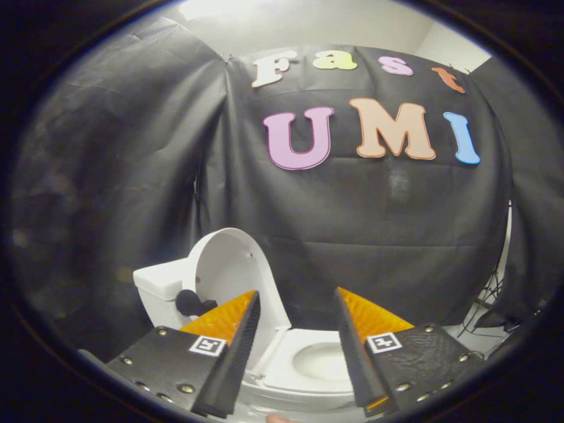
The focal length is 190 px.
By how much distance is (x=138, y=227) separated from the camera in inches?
20.34

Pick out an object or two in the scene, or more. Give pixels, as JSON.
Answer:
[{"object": "light floor", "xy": [481, 338]}]

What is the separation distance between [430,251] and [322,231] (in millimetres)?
455

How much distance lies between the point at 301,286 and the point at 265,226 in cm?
33.4

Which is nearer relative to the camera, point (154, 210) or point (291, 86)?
point (154, 210)

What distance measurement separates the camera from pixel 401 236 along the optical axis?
623 millimetres

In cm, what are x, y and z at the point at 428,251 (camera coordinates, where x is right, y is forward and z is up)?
(56.6, 57.7, -17.3)

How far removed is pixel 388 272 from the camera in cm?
63.6

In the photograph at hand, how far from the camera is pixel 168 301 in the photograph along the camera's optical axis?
0.247m

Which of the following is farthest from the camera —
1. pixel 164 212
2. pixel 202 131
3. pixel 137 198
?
pixel 202 131

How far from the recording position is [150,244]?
551mm

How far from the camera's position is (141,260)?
0.517m

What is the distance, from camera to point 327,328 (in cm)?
72.2

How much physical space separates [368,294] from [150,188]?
95.0 centimetres

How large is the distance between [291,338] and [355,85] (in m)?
1.141

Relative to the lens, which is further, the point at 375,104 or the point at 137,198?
the point at 375,104

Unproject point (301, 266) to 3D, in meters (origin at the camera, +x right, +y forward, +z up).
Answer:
(0.076, 0.757, -0.258)

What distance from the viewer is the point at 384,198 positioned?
64.6cm
